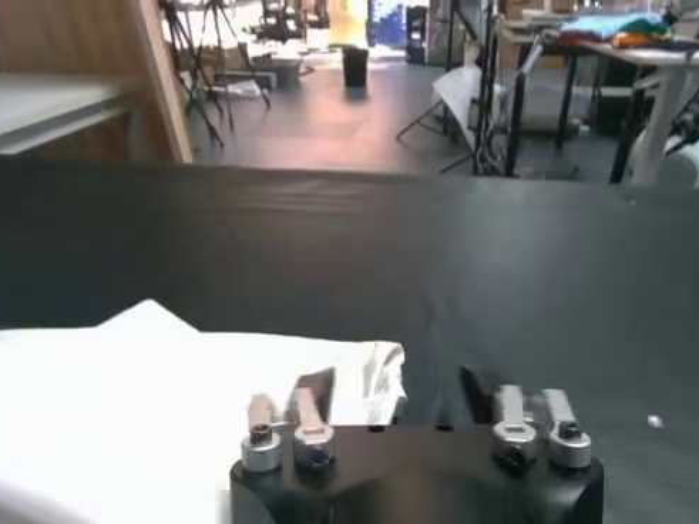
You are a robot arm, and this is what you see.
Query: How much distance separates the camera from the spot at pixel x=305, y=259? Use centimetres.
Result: 37
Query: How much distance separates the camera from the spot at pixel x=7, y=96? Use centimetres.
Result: 99
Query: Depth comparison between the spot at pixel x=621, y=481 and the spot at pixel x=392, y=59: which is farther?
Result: spot at pixel x=392, y=59
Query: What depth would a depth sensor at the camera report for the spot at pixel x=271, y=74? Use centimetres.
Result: 505
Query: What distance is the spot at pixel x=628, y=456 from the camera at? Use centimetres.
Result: 21
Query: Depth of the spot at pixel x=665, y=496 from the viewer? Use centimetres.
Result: 19
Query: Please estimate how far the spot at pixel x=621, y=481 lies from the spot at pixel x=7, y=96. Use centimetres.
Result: 121
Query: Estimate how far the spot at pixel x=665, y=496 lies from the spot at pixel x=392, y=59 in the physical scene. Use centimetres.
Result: 634
